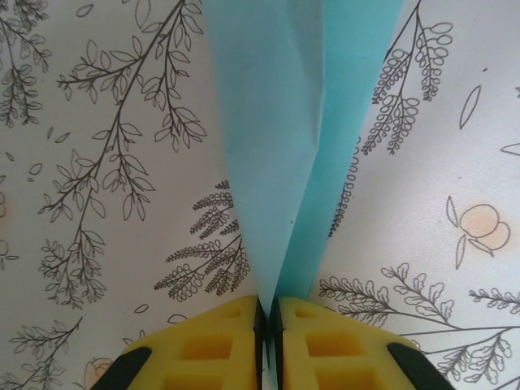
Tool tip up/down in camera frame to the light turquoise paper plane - up
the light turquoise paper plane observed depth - 0.082 m
